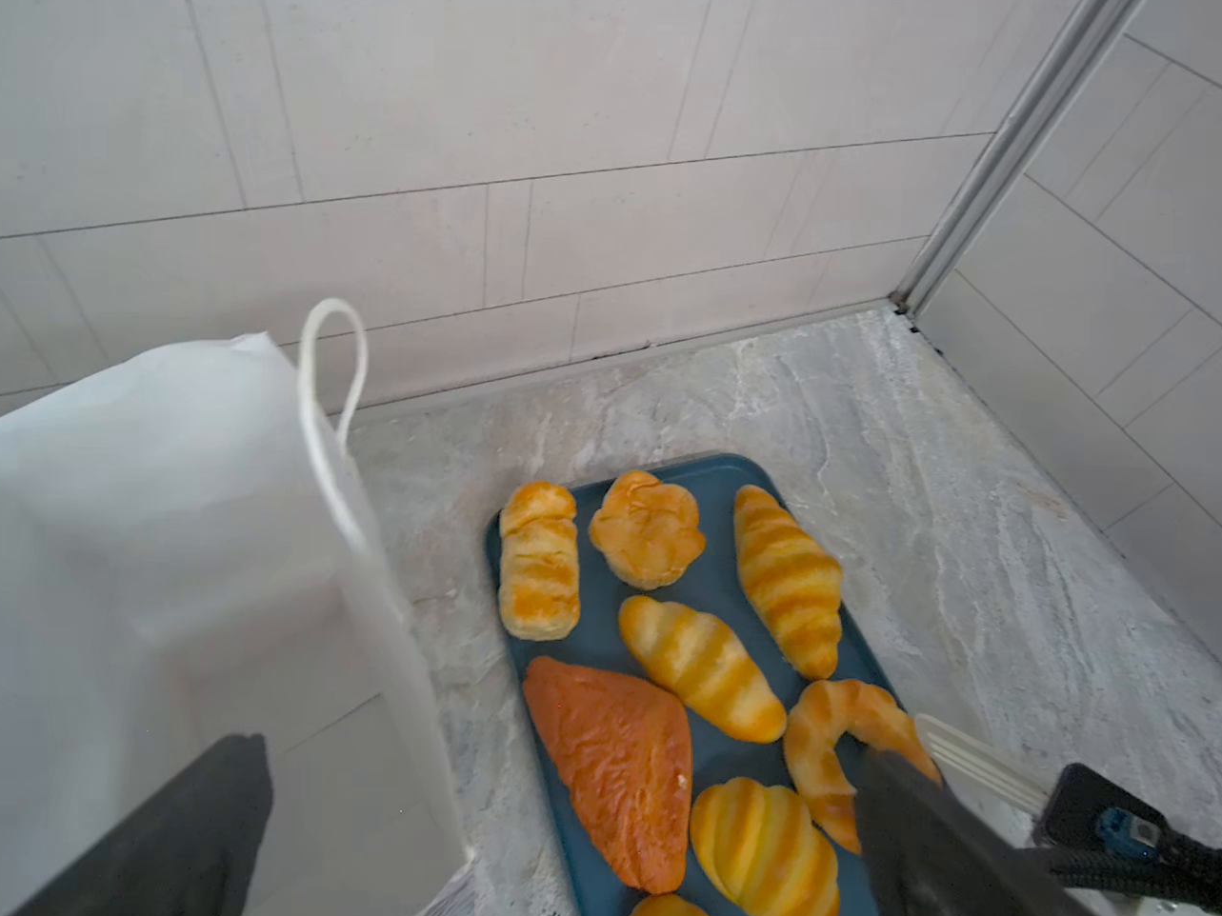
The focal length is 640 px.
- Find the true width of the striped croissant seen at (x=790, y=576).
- 0.069 meters
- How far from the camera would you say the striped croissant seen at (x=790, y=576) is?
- 0.487 meters
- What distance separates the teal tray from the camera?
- 0.521 meters
